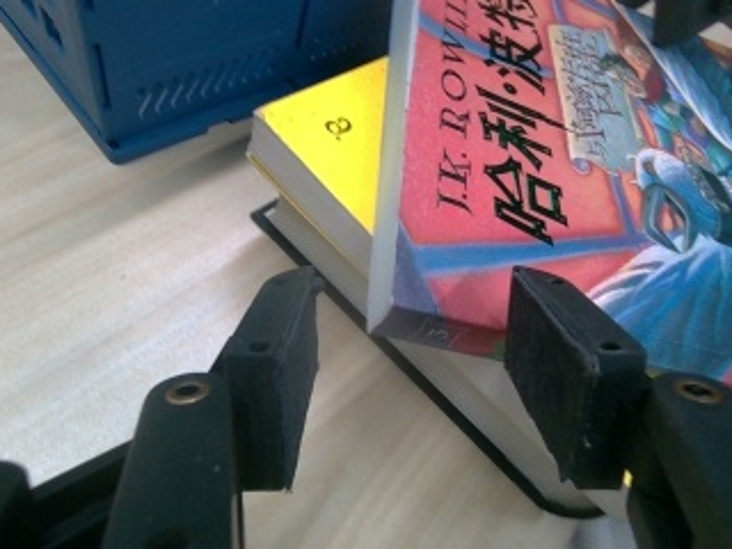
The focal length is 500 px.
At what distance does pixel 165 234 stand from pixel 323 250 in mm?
56

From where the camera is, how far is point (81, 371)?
0.144 m

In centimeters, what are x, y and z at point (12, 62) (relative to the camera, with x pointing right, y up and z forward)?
(-13.6, 8.1, 18.9)

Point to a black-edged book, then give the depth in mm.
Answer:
[454,387], 166 mm

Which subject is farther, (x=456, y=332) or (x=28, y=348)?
(x=28, y=348)

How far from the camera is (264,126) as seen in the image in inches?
5.35

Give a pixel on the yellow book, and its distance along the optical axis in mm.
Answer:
[339,147], 139 mm

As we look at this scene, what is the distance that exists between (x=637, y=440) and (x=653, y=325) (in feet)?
0.164

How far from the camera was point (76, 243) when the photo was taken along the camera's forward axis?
16.3 cm

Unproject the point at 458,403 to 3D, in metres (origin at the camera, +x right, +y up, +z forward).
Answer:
(0.032, -0.044, 0.170)

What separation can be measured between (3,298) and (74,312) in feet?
0.065

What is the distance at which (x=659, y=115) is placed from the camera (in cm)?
17.5

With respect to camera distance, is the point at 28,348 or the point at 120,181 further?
the point at 120,181

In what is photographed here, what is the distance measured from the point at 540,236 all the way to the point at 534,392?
0.053m

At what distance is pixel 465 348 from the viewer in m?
0.101

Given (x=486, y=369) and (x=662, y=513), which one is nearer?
(x=662, y=513)

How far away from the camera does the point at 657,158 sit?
0.162 meters

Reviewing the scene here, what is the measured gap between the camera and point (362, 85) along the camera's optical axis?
154 millimetres

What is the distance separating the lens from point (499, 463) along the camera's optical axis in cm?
16.7
